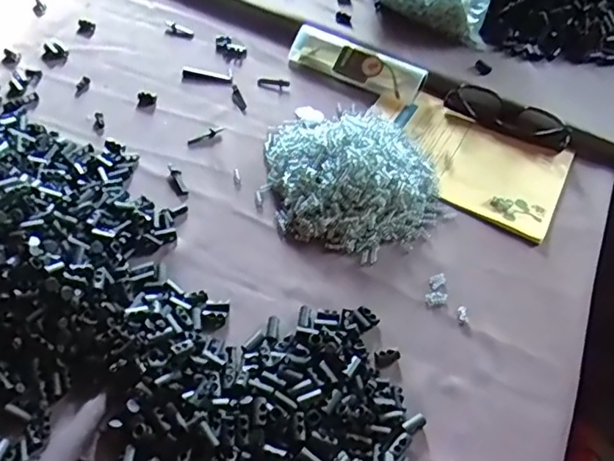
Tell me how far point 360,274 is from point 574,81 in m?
0.39

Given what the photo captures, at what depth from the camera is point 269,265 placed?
0.47 m

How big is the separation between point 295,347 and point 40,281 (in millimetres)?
187

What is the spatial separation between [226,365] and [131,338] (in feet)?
0.23

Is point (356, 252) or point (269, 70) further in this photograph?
point (269, 70)

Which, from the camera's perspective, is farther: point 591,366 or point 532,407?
point 591,366

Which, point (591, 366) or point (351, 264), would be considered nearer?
point (351, 264)

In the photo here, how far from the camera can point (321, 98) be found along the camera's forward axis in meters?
0.61

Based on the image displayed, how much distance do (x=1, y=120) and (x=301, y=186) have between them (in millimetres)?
291

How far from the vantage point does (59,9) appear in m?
0.68

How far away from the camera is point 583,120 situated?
0.66 metres

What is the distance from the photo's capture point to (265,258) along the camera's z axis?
470mm

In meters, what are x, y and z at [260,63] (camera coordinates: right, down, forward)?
(-0.054, -0.193, 0.646)

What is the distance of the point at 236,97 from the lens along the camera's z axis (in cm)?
60.0

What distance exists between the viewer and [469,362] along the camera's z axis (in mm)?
429

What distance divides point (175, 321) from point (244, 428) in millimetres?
95

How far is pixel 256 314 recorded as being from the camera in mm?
435

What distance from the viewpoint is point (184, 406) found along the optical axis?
370 millimetres

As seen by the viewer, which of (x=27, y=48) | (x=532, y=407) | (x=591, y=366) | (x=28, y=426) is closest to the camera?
(x=28, y=426)

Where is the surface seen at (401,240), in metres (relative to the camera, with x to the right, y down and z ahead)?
(0.084, 0.009, 0.495)

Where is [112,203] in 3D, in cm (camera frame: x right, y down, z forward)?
(-16.4, -2.3, 47.2)

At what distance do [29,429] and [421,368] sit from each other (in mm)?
275

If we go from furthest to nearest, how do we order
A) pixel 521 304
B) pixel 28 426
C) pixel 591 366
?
pixel 591 366 > pixel 521 304 > pixel 28 426
